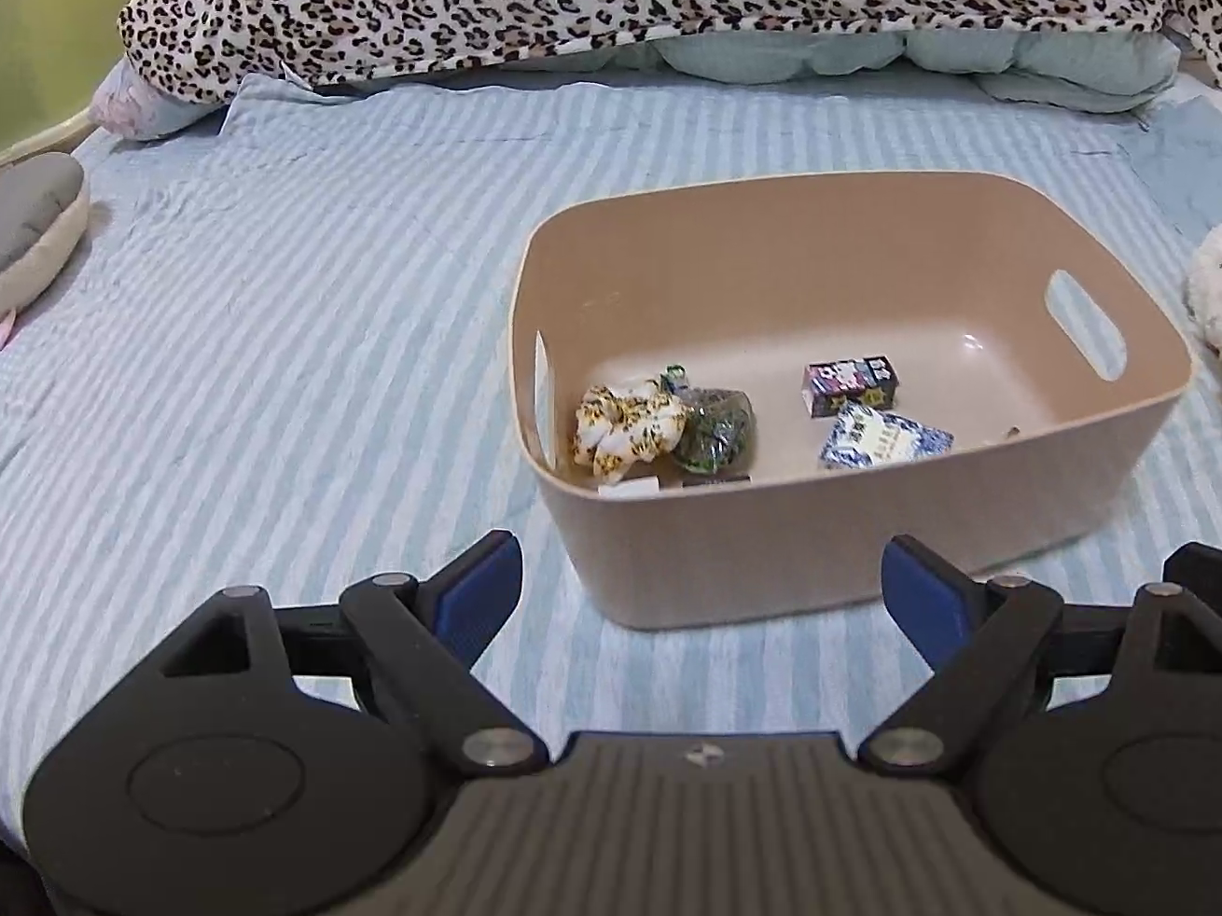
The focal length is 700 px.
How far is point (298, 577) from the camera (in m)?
0.304
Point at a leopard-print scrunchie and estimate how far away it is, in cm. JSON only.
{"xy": [625, 425], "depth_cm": 34.4}
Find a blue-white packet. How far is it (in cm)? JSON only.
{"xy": [880, 440], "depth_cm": 35.6}
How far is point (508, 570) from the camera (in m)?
0.134
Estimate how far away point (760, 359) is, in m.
0.425
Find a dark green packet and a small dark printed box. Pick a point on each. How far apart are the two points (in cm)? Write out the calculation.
Dark green packet: pixel (718, 430), depth ≈ 35.2 cm
Small dark printed box: pixel (847, 382), depth ≈ 38.2 cm
Gap in the image plane ≈ 7.6 cm
Depth gap = 38.2 − 35.2 = 3.0 cm
Total distance = √(gap in the image plane² + depth gap²) = √(7.6² + 3.0²) = 8.2 cm
